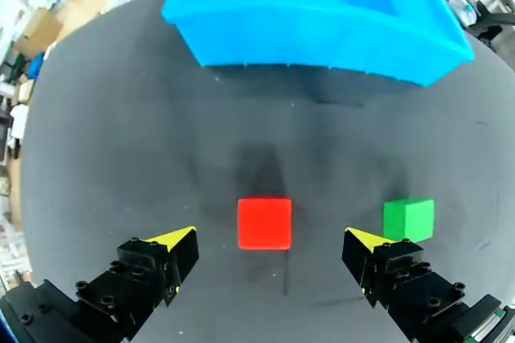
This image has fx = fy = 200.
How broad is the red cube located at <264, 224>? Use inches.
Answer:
~1.2 inches.
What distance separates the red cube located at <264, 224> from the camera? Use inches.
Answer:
~4.2 inches.
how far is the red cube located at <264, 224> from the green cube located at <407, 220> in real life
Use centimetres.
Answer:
~9.6 centimetres.
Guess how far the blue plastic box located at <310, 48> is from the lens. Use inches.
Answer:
~5.0 inches.
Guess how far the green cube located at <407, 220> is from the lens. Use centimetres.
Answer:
~10.8 centimetres.
